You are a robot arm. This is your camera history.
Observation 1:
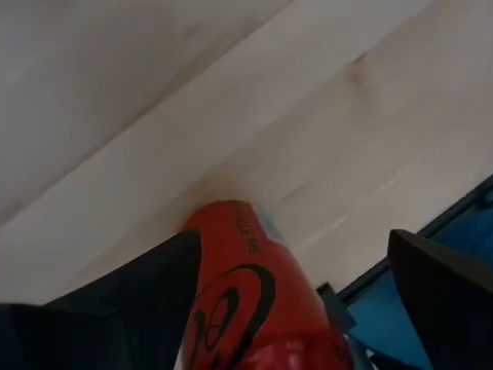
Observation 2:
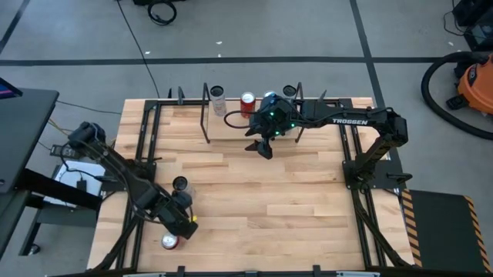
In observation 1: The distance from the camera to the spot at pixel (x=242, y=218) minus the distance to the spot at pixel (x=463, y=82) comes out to -1.2 inches.
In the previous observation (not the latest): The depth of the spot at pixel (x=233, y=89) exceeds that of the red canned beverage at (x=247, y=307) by 2.6 inches.
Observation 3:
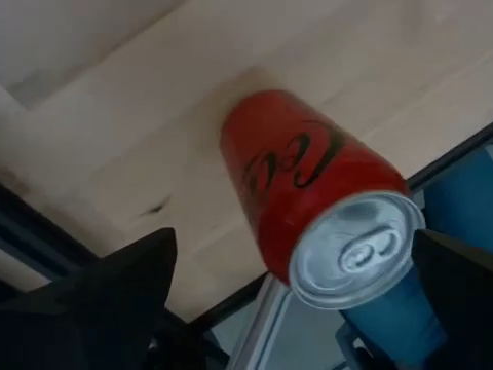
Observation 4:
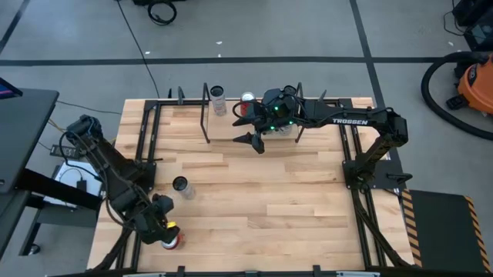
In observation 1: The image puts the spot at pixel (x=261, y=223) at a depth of 7.7 inches.
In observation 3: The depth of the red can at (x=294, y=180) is 5.2 inches.
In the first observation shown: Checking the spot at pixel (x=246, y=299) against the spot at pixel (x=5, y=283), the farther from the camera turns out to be the spot at pixel (x=5, y=283).
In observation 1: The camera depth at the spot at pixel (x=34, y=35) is 6.3 inches.
